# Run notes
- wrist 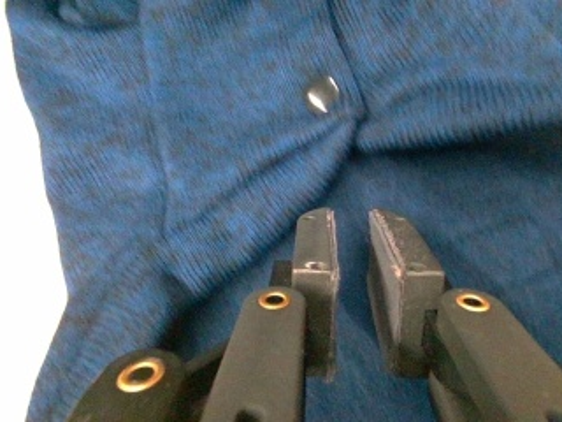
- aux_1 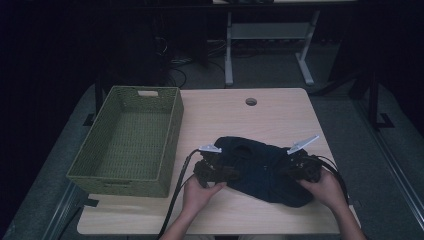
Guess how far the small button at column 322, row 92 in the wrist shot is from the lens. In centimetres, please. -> 11.0cm
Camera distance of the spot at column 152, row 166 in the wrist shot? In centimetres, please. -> 12.3cm
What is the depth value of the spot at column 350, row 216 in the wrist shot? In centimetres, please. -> 9.7cm
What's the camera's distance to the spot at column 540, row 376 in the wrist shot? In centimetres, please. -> 4.7cm
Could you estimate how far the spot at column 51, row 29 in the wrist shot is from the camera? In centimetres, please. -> 15.4cm
